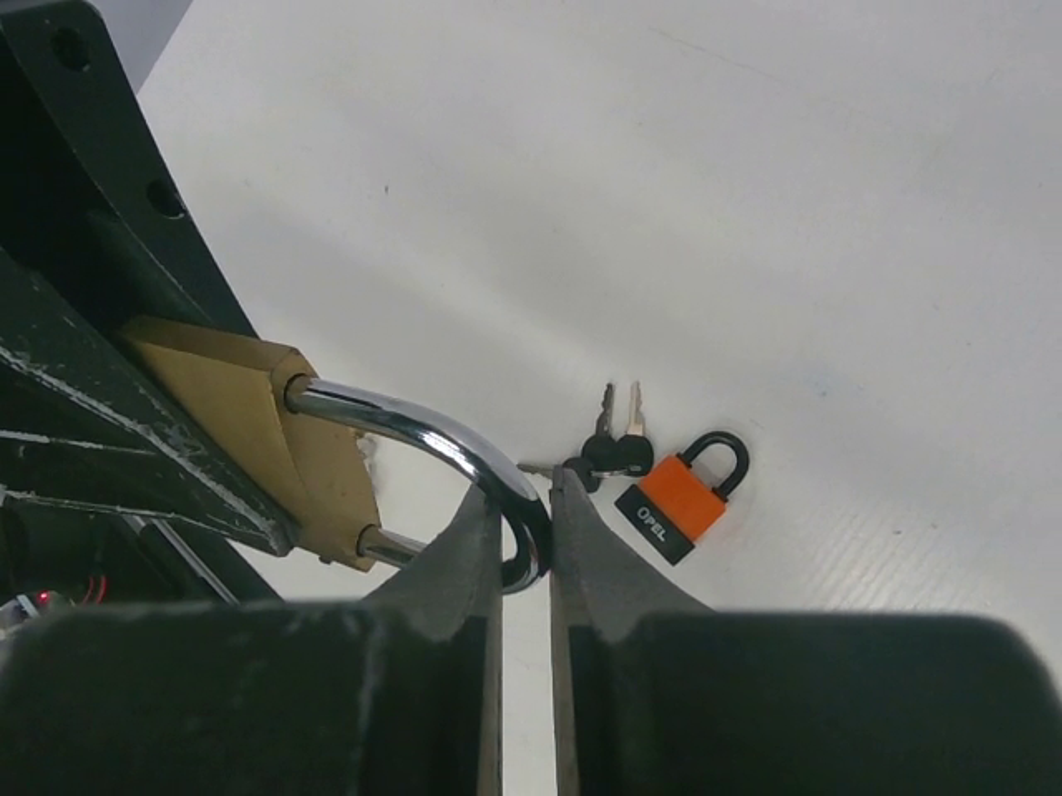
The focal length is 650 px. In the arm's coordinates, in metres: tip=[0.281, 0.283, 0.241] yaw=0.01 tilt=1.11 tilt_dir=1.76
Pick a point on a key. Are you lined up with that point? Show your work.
Key: at (636, 451)
Spot straight below the gripper: (526, 482)
Error right in the image ~ -0.018 m (measured in the arm's xy plane; from this camera angle, the point appears right of the landing spot)
Error up in the image ~ 0.033 m
Image right, in the arm's axes = (cos(yaw), sin(yaw)) = (cos(0.01), sin(0.01)) = (1.000, 0.010)
Image up, in the arm's axes = (-sin(yaw), cos(yaw)) = (-0.010, 1.000)
Move = error right * image right + error up * image up = -0.018 * (1.000, 0.010) + 0.033 * (-0.010, 1.000) = (-0.018, 0.033) m
New position = tip + move = (0.281, 0.283) + (-0.018, 0.033) = (0.263, 0.316) m
Length of the move = sqrt((-0.018)**2 + 0.033**2) = 0.038 m
Lined up (within 0.02 m)? 0.038 >= 0.02, so no
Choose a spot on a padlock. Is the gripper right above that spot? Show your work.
Padlock: at (672, 506)
Spot straight below the gripper: (526, 482)
Error right in the image ~ 0.003 m
Error up in the image ~ 0.002 m
Image right, in the arm's axes = (cos(yaw), sin(yaw)) = (cos(0.01), sin(0.01)) = (1.000, 0.010)
Image up, in the arm's axes = (-sin(yaw), cos(yaw)) = (-0.010, 1.000)
Move = error right * image right + error up * image up = 0.003 * (1.000, 0.010) + 0.002 * (-0.010, 1.000) = (0.003, 0.002) m
New position = tip + move = (0.281, 0.283) + (0.003, 0.002) = (0.284, 0.285) m
Length of the move = sqrt(0.003**2 + 0.002**2) = 0.004 m
Lined up (within 0.02 m)? 0.004 < 0.02, so yes
